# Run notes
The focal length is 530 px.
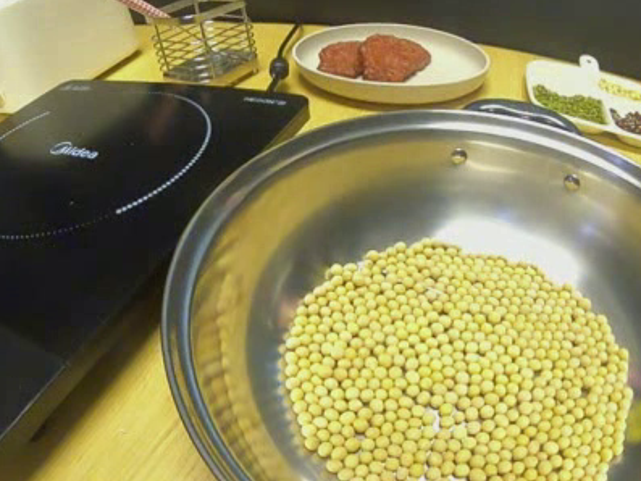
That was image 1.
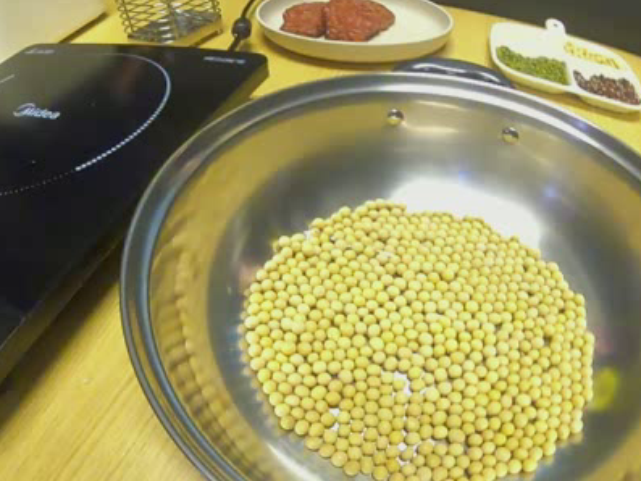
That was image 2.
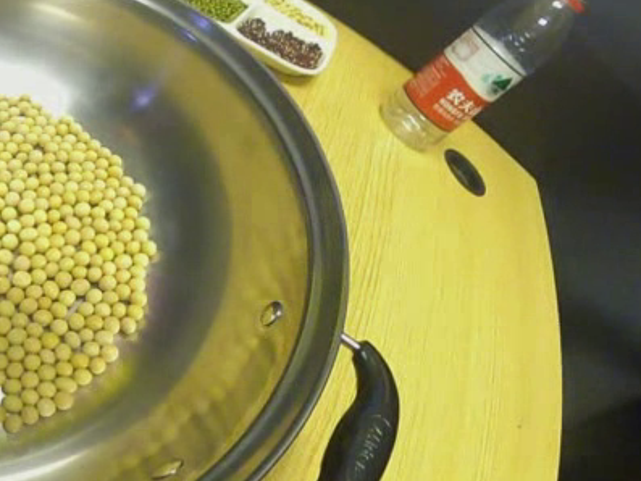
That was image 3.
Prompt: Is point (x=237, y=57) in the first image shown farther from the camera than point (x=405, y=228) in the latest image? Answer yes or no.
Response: yes

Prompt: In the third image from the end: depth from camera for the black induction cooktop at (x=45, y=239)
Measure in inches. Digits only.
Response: 10.4

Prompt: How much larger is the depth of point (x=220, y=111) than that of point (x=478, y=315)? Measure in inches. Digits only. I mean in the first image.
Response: 4.6

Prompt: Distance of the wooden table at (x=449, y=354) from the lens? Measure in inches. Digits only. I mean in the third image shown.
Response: 12.2

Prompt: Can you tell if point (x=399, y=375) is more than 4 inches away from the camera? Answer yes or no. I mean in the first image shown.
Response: yes

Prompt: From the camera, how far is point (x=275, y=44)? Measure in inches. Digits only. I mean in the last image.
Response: 15.1

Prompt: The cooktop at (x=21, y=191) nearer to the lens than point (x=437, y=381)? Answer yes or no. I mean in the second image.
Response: no

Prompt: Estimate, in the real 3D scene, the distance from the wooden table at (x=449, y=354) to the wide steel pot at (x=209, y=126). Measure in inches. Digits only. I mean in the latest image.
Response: 8.2

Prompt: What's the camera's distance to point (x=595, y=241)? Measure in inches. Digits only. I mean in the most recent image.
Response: 23.9

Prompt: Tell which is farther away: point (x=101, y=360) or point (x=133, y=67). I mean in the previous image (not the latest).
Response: point (x=133, y=67)

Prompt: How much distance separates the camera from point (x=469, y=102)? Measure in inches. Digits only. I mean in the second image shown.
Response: 11.7

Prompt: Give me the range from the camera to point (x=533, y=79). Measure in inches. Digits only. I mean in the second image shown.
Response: 17.1

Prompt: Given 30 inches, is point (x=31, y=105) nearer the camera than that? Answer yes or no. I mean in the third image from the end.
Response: yes

